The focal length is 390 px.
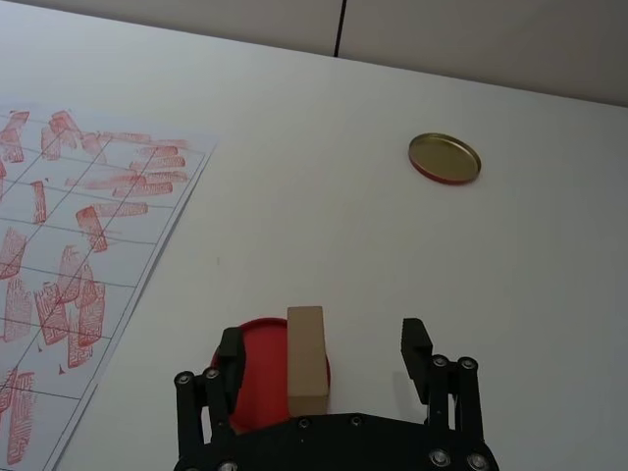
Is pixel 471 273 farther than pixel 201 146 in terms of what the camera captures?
No

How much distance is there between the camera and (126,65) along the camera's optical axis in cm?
36.7

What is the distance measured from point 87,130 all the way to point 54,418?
21.9 centimetres

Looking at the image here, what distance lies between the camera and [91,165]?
293 millimetres

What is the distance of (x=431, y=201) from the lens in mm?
310

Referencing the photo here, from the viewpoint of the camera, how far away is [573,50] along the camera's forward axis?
404mm

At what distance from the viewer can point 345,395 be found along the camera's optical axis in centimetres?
21.7

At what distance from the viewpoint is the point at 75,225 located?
261 mm

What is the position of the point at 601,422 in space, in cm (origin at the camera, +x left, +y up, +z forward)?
(-16.7, -10.9, 22.4)

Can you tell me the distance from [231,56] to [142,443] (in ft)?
1.159

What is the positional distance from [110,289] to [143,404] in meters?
0.075

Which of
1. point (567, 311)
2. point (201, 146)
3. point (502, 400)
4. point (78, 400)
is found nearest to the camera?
point (78, 400)

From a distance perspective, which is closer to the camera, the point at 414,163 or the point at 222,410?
the point at 222,410

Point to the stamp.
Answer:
(305, 360)

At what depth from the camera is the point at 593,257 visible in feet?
0.981

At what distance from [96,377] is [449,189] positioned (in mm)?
281

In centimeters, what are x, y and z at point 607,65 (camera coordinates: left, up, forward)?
(-31.5, 18.3, 41.2)

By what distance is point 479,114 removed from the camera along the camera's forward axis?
38.4 cm
